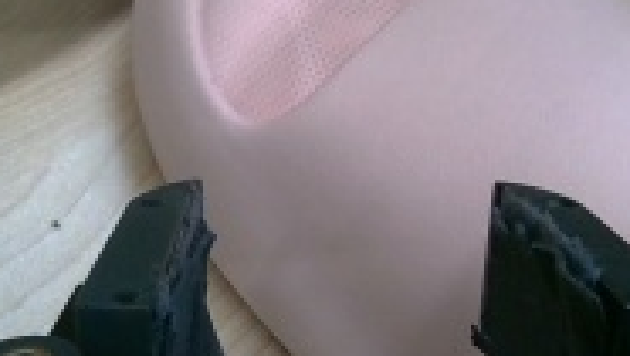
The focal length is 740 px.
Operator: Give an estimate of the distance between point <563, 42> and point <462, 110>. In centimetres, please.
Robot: Close to 2.6 cm.
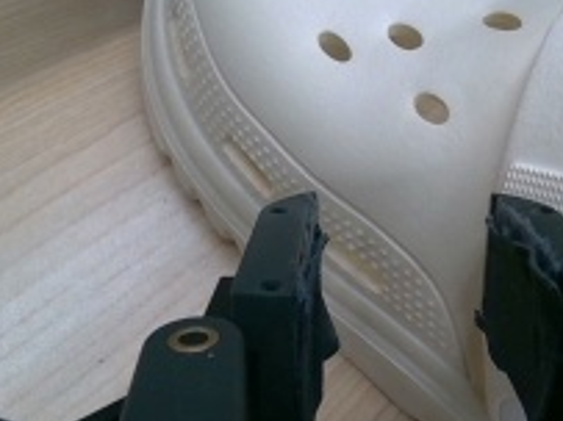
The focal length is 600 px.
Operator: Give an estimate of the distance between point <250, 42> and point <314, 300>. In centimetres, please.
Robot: Close to 7.6 cm.
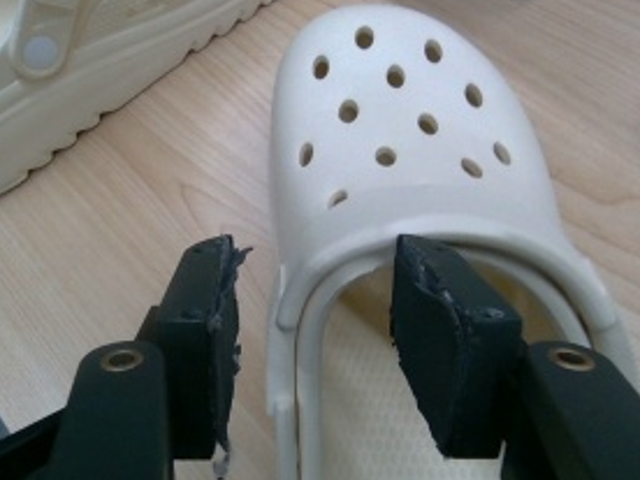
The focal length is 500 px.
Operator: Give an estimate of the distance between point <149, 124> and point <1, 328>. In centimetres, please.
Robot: Close to 12.2 cm.
